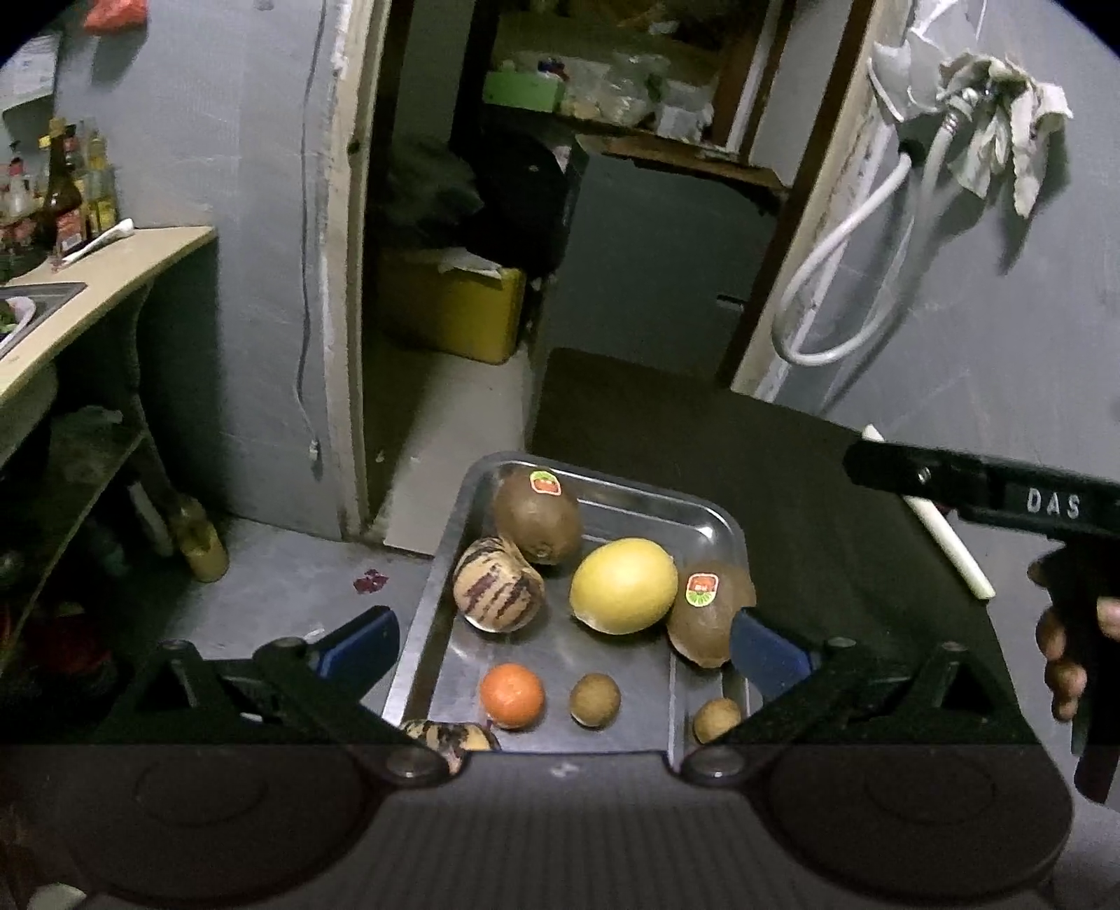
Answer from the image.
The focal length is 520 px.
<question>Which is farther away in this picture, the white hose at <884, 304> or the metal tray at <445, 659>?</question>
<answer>The white hose.</answer>
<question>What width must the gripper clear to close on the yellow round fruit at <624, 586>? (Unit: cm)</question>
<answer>6.4 cm.</answer>
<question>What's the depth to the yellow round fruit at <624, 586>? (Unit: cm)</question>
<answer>28.2 cm.</answer>
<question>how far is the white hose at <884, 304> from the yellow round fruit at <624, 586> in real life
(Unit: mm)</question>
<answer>625 mm.</answer>
